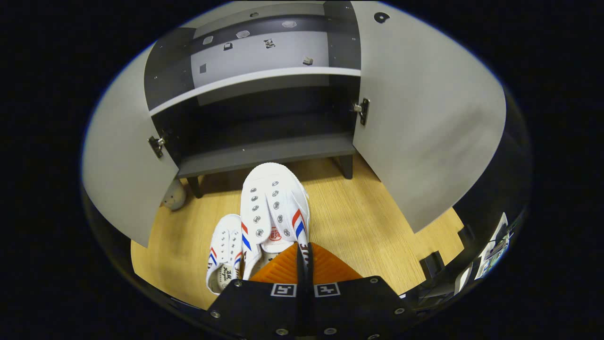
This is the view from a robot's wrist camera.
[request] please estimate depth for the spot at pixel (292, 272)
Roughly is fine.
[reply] Somewhere near 3 in.
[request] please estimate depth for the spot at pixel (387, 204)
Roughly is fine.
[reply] Somewhere near 13 in.
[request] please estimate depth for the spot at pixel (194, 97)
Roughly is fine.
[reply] Somewhere near 14 in.
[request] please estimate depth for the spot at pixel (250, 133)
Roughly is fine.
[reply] Somewhere near 16 in.
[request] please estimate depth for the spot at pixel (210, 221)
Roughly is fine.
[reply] Somewhere near 13 in.
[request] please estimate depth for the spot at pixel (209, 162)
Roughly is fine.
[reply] Somewhere near 12 in.
